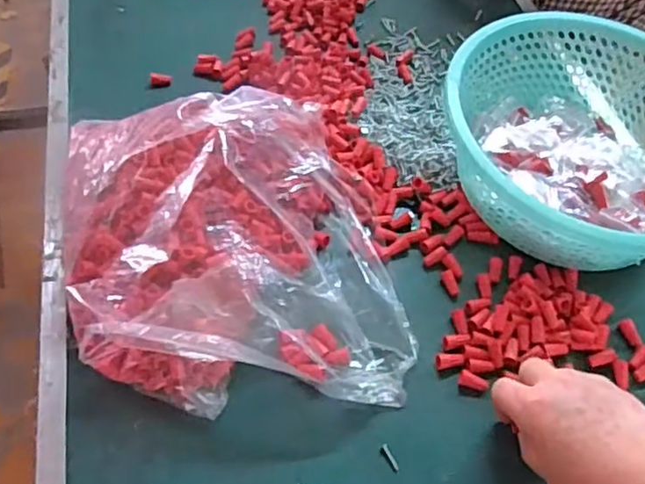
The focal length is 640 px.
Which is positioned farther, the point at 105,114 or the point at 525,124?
the point at 105,114

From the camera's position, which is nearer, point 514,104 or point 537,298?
point 537,298

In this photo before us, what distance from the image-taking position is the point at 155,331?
48.3cm

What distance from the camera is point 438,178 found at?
62.6cm

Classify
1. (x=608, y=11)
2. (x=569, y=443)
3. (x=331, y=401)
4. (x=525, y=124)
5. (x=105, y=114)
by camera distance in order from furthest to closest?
(x=608, y=11)
(x=105, y=114)
(x=525, y=124)
(x=331, y=401)
(x=569, y=443)

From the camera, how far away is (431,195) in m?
0.626

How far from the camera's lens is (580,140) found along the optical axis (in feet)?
2.049

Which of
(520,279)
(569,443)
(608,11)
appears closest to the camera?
(569,443)

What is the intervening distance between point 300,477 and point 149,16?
1.935ft

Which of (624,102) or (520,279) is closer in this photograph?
(520,279)

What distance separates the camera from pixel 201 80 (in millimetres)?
721

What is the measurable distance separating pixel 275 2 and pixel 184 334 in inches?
18.69

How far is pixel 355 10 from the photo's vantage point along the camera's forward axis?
0.803m

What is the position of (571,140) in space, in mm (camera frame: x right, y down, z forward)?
(250, -101, 623)

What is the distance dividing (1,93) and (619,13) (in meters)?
1.536

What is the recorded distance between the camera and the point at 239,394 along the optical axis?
50.8 centimetres

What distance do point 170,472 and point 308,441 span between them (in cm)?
10.2

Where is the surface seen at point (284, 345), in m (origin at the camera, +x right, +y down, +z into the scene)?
(-0.030, 0.083, 0.519)

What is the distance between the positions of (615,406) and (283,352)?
24.4 centimetres

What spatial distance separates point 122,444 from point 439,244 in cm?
31.4

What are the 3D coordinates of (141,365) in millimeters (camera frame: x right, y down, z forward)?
(-140, 96, 509)

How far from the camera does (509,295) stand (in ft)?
1.824

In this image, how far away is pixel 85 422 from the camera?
19.80 inches
